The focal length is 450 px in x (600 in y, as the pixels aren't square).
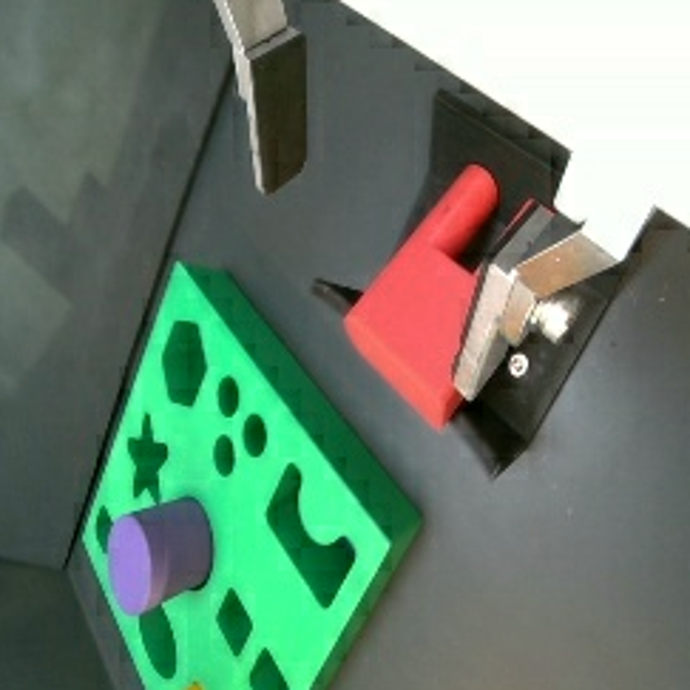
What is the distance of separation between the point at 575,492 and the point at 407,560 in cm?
10.8

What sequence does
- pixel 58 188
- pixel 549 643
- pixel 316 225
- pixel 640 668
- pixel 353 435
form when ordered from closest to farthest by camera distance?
pixel 640 668, pixel 549 643, pixel 353 435, pixel 316 225, pixel 58 188

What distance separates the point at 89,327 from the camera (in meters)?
0.429

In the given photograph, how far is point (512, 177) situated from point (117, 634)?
0.493m

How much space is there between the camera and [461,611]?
0.893ft

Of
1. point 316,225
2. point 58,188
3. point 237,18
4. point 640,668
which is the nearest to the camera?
point 237,18

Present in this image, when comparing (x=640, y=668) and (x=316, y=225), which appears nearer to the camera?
(x=640, y=668)

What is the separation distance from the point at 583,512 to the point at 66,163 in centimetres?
43.9

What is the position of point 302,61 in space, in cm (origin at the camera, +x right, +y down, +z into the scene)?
(-1.5, -7.6, 15.7)

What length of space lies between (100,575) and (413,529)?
0.966 feet

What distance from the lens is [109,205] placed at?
39.8 cm

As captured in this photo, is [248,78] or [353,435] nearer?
[248,78]

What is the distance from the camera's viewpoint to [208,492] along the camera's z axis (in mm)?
321

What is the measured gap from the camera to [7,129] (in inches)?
14.33

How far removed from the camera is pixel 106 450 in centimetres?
47.7

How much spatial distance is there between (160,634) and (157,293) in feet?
0.765

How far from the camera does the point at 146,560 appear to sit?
0.912ft

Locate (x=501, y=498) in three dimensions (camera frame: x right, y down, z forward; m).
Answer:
(0.092, 0.068, 0.262)

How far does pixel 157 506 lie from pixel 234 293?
5.34 inches

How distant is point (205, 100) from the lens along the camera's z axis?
38.5 cm

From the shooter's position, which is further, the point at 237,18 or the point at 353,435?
the point at 353,435

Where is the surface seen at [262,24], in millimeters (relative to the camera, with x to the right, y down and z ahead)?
(-28, -81, 148)

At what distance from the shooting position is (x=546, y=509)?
24.9 cm
